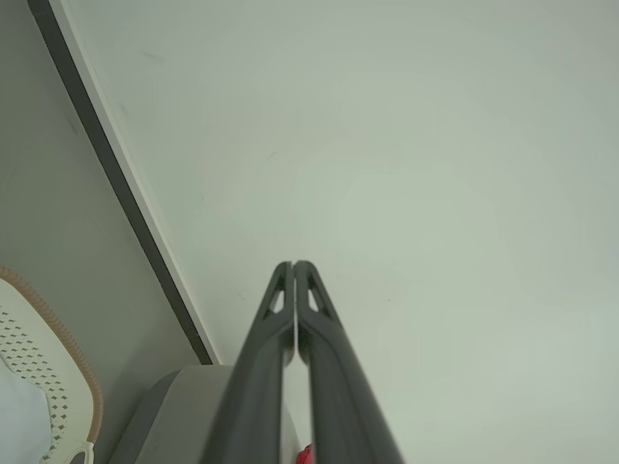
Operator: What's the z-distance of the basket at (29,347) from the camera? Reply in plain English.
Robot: The estimated depth of the basket at (29,347) from the camera is 37.3 centimetres.
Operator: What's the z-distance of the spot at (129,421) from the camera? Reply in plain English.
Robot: The estimated depth of the spot at (129,421) from the camera is 64.8 centimetres.
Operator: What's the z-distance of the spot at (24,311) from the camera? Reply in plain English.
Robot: The estimated depth of the spot at (24,311) from the camera is 34.3 centimetres.
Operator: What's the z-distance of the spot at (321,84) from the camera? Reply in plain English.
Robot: The estimated depth of the spot at (321,84) from the camera is 57.3 centimetres.
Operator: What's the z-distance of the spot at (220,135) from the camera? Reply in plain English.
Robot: The estimated depth of the spot at (220,135) from the camera is 62.4 centimetres.
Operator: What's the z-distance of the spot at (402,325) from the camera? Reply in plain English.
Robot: The estimated depth of the spot at (402,325) from the camera is 86.2 centimetres.
